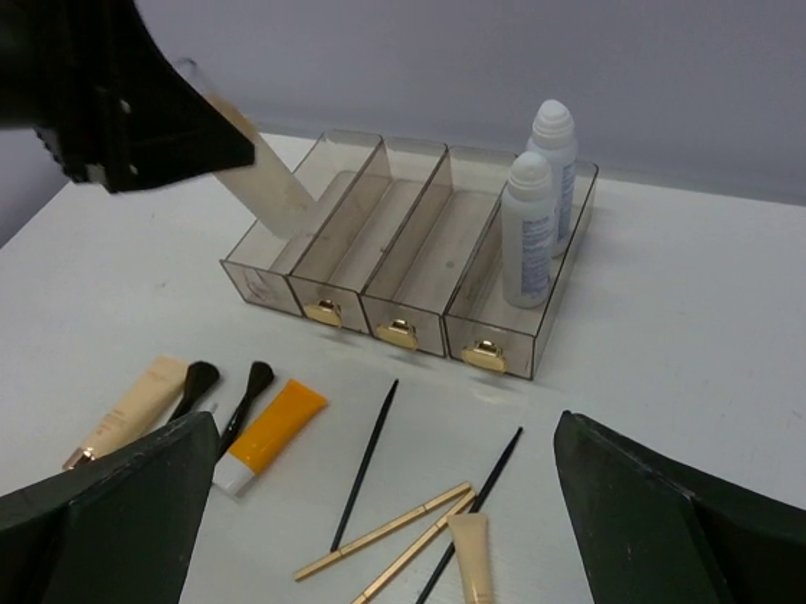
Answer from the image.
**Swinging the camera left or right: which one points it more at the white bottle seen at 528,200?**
right

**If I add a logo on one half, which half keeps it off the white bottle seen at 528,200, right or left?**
left

